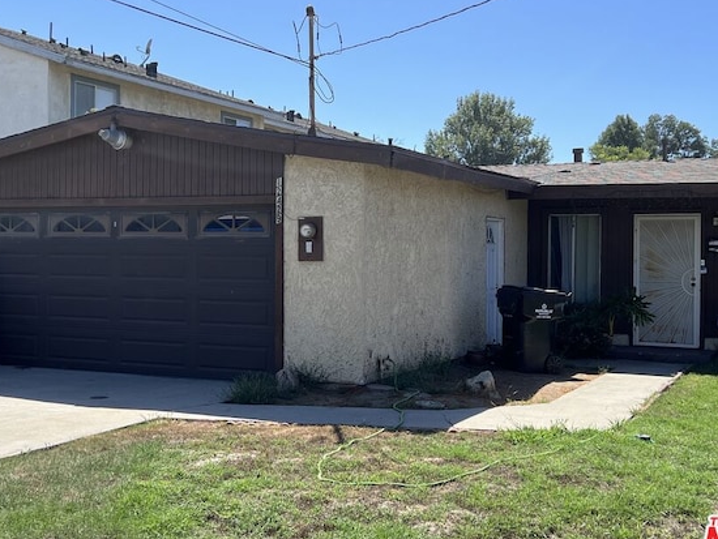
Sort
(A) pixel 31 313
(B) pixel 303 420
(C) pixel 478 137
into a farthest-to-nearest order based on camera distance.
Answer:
(C) pixel 478 137 → (A) pixel 31 313 → (B) pixel 303 420

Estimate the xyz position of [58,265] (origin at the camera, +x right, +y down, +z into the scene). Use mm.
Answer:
(-4111, -54, 11254)

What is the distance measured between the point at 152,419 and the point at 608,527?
14.8ft

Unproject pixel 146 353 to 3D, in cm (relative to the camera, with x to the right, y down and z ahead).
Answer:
(-275, 108, 1072)

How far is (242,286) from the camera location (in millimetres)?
10080

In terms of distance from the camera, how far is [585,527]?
4.66m

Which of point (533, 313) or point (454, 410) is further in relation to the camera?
point (533, 313)

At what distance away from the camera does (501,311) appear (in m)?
11.3

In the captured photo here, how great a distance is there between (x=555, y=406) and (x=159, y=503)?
15.3 ft

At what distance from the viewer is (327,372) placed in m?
9.53

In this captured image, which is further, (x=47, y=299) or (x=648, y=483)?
(x=47, y=299)

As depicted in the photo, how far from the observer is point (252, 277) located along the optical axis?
10024 mm

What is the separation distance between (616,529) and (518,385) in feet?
17.5

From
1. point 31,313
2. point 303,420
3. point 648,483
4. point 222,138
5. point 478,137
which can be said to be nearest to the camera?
point 648,483

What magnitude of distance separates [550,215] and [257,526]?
10460mm

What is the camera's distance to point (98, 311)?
1103 cm

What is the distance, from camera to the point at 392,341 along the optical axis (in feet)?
32.5

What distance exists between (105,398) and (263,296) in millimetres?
2157

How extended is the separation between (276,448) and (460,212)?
5.98 meters

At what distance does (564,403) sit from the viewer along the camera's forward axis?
8593 millimetres

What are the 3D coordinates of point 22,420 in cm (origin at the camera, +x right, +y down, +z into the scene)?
(-315, 142, 776)

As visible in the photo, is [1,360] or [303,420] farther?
[1,360]

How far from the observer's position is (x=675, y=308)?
43.8ft
